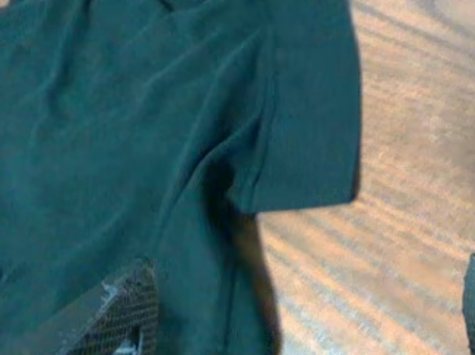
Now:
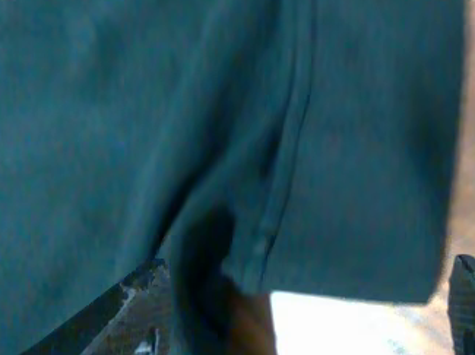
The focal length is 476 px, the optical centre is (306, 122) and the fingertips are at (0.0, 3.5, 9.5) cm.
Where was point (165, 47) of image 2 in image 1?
[194, 89]
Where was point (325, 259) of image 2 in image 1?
[289, 186]
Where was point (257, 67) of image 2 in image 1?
[246, 92]
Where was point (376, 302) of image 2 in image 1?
[320, 208]
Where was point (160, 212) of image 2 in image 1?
[186, 171]
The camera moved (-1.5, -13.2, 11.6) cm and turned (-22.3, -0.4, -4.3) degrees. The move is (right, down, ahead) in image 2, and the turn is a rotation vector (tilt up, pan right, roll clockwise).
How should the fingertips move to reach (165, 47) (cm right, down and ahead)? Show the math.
Same point in image 1: (194, 89)
Lens distortion: small
With the camera's turn undone = (194, 89) rotated by (22.3, 0.4, 4.3) degrees = (195, -122)
Disparity in y = -122 - 47 = -169 px
Pixels from centre = -122 - 122 = -244 px
Depth = (focal length · move down - pixels from centre · move ahead) / disparity = (476 · (-13.2) - (-244) · 11.6) / (-169) = (-6283.2 - (-2830.4)) / (-169) = -3452.8 / (-169) = 20.4 cm
Right of the camera = (x - centre x) · depth / focal length = (165 - 306) · 20.4 / 476 = -6.0 cm
Down from the camera = (y - centre y) · depth / focal length = (47 - 122) · 20.4 / 476 = -3.2 cm
Offset = (right, down, depth) - fingertips = (-6.0, -3.2, 20.4) - (0.0, 3.5, 9.5) = (-6.0, -6.7, 10.9) cm
Between the fingers? no
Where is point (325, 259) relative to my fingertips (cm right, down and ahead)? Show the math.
Same point in image 1: (289, 186)
Lens distortion: small
With the camera's turn undone = (289, 186) rotated by (22.3, 0.4, 4.3) degrees = (294, -4)
Disparity in y = -4 - 259 = -263 px
Pixels from centre = -4 - 122 = -126 px
Depth = (focal length · move down - pixels from centre · move ahead) / disparity = (476 · (-13.2) - (-126) · 11.6) / (-263) = (-6283.2 - (-1461.6)) / (-263) = -4821.6 / (-263) = 18.3 cm
Right of the camera = (x - centre x) · depth / focal length = (325 - 306) · 18.3 / 476 = 0.7 cm
Down from the camera = (y - centre y) · depth / focal length = (259 - 122) · 18.3 / 476 = 5.3 cm
Offset = (right, down, depth) - fingertips = (0.7, 5.3, 18.3) - (0.0, 3.5, 9.5) = (0.7, 1.8, 8.8) cm
Between the fingers? no
